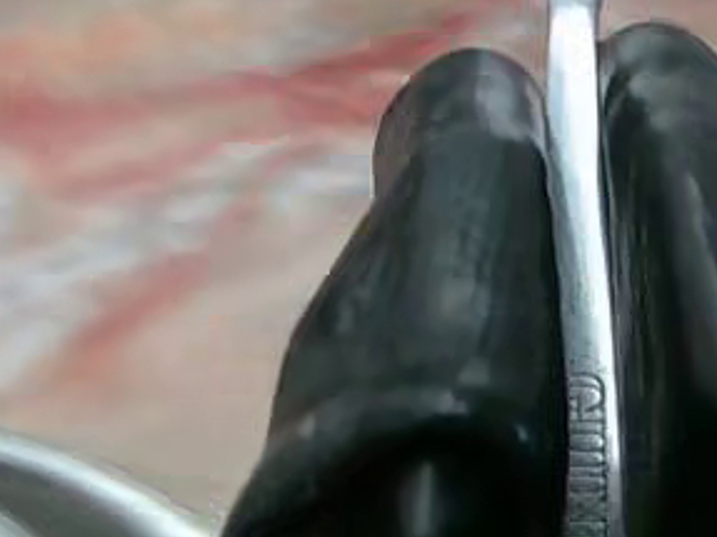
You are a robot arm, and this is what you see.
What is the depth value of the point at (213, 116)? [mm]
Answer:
Approximately 362 millimeters
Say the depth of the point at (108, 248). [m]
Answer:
Approximately 0.298 meters
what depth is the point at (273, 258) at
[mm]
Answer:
Approximately 294 millimeters
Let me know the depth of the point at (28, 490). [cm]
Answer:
Approximately 18.6 centimeters
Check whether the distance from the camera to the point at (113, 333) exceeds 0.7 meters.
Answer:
No
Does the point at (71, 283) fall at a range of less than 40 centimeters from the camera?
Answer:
Yes
